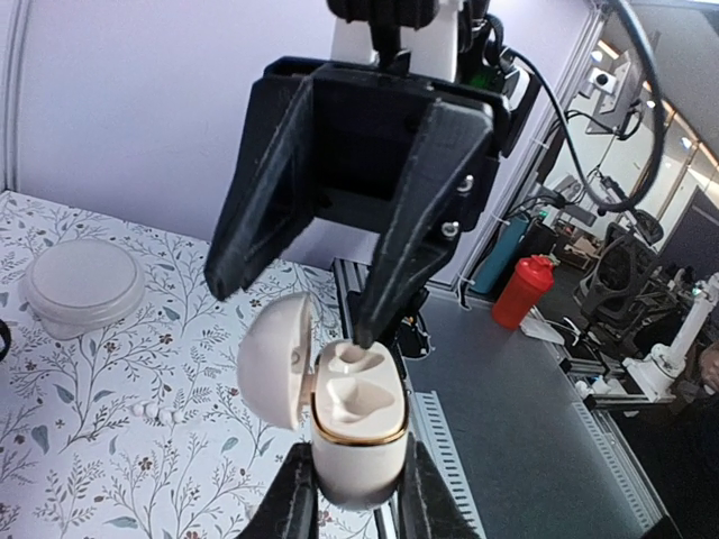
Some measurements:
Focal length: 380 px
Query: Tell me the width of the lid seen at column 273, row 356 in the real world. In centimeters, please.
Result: 1.5 cm
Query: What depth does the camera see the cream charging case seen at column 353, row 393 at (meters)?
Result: 0.083 m
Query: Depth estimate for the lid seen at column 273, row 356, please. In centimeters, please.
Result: 7.7 cm
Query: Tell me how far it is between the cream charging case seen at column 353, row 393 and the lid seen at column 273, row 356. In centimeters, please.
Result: 2.0 cm
